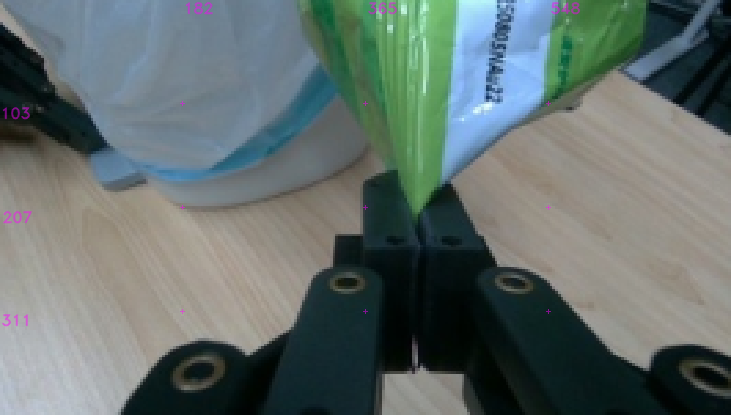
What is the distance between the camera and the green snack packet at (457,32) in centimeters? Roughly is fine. 9 centimeters.
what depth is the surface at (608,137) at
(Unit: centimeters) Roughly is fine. 40 centimeters.
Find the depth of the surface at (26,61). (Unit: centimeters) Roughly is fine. 30 centimeters.
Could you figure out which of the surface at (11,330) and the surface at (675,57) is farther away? The surface at (675,57).
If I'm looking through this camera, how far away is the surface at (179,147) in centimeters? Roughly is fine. 25 centimeters.
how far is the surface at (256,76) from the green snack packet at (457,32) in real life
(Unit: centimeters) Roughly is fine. 14 centimeters.
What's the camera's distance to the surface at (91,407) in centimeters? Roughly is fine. 24 centimeters.
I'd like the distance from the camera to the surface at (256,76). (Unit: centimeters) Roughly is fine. 20 centimeters.
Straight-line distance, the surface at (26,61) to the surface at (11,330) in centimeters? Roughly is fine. 18 centimeters.
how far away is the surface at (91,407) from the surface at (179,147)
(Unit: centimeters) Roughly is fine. 15 centimeters.
